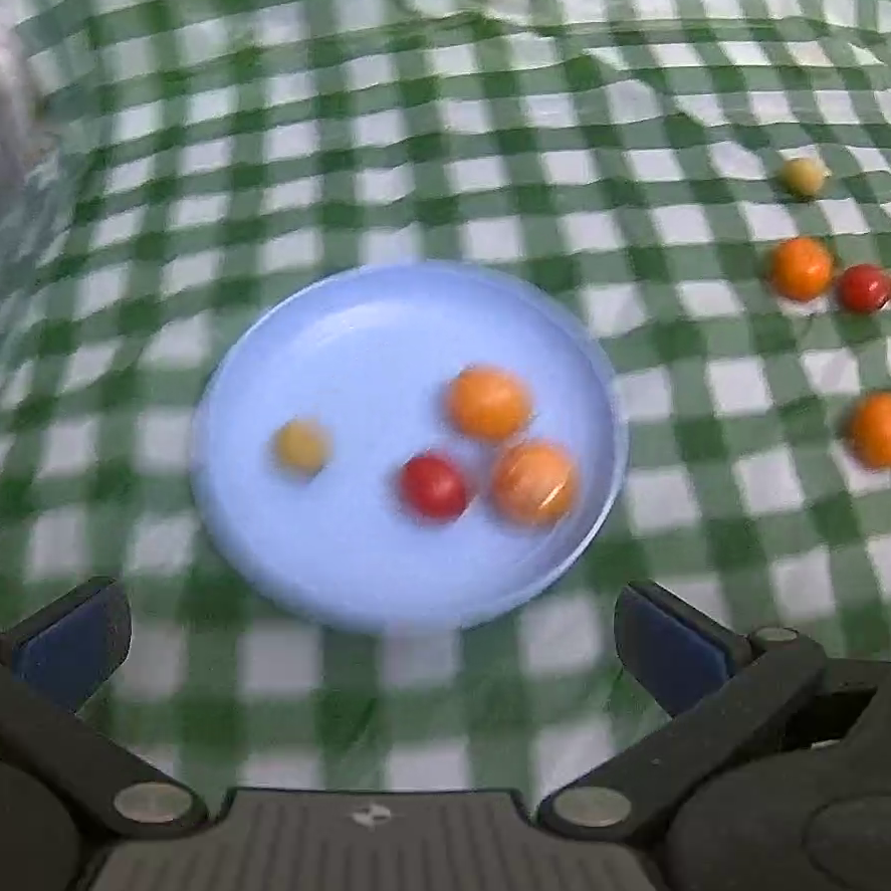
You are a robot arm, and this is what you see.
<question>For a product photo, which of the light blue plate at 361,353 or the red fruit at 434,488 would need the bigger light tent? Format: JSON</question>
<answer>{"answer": "the light blue plate"}</answer>
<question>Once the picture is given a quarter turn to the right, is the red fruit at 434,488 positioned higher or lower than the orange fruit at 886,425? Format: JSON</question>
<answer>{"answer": "higher"}</answer>
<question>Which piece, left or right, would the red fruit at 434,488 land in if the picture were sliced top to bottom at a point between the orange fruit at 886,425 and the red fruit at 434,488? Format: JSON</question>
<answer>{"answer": "left"}</answer>
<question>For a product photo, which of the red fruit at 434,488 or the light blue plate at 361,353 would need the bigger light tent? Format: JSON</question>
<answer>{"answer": "the light blue plate"}</answer>
